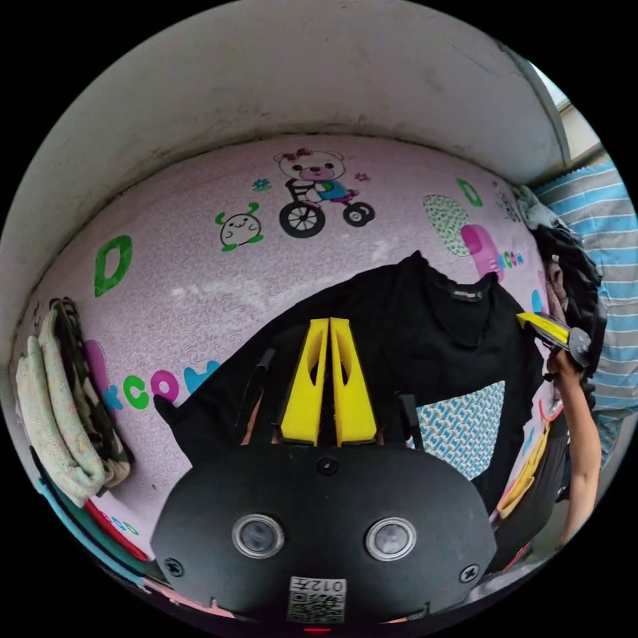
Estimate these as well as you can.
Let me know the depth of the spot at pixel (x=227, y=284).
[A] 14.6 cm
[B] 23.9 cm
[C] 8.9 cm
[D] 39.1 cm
[B]
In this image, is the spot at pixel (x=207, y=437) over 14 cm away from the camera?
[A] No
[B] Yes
[B]
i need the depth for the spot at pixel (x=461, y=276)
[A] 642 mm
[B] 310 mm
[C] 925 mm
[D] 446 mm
[B]
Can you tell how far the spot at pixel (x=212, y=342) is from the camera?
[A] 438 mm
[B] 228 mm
[B]
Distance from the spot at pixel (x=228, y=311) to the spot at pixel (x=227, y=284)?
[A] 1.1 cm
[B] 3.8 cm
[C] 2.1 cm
[B]
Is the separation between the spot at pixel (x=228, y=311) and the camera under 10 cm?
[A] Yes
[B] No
[B]
